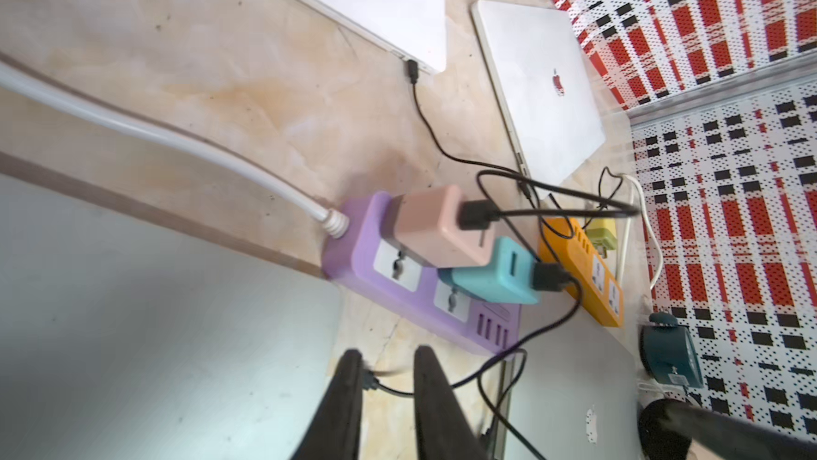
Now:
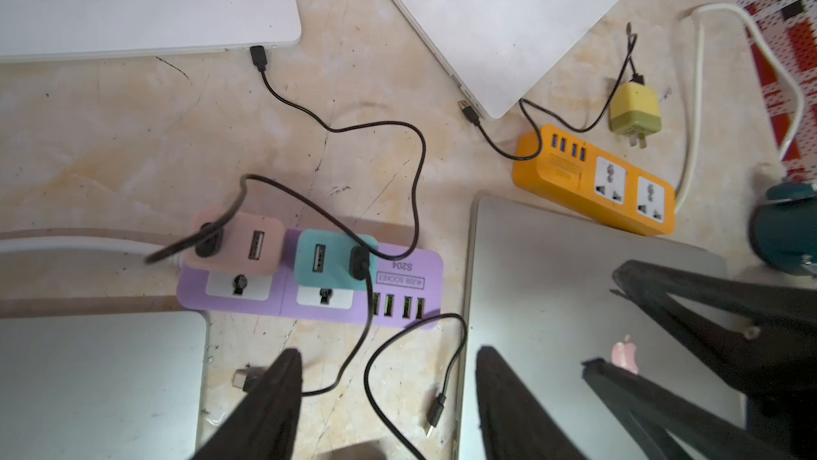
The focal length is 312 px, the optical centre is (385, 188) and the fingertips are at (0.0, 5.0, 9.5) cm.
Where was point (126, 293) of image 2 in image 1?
[263, 242]
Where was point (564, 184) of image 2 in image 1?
[578, 267]
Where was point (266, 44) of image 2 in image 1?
[421, 63]
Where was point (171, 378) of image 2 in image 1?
[304, 355]
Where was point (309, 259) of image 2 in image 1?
[506, 261]
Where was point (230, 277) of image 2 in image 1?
[394, 258]
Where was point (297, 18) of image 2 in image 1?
[444, 57]
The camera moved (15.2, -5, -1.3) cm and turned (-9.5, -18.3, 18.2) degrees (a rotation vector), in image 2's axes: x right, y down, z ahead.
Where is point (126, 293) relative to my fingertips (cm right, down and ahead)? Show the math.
Same point in image 1: (263, 242)
Lens distortion: small
Corrected for the turn = (263, 242) rotated by (9.5, 18.3, -18.2) degrees = (381, 206)
Parallax in x = 381 − 126 = 255 px
Pixels from centre = 381 − 385 = -4 px
Depth = (focal length × move right − pixels from centre × move ahead) / parallax = (312 × 15.2 − (-4) × (-1.3)) / 255 = (4742.4 − 5.2) / 255 = 4737.2 / 255 = 18.6 cm
Right of the camera ≈ -15.5 cm
Down from the camera ≈ 5.9 cm
Offset = (right, down, depth) − fingertips = (-15.5, 5.9, 18.6) − (0.0, 5.0, 9.5) = (-15.5, 0.9, 9.1) cm
Between the fingers? no
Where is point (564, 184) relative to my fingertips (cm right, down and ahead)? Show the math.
Same point in image 1: (578, 267)
Lens distortion: small
Corrected for the turn = (578, 267) rotated by (9.5, 18.3, -18.2) degrees = (765, 128)
Parallax in x = 765 − 564 = 201 px
Pixels from centre = 765 − 385 = 380 px
Depth = (focal length × move right − pixels from centre × move ahead) / parallax = (312 × 15.2 − 380 × (-1.3)) / 201 = (4742.4 − (-494)) / 201 = 5236.4 / 201 = 26.1 cm
Right of the camera = (x − centre x) × depth / focal length = (564 − 385) × 26.1 / 312 = 15.0 cm
Down from the camera = (y − centre y) × depth / focal length = (184 − 188) × 26.1 / 312 = -0.3 cm
Offset = (right, down, depth) − fingertips = (15.0, -0.3, 26.1) − (0.0, 5.0, 9.5) = (15.0, -5.3, 16.6) cm
Between the fingers? no
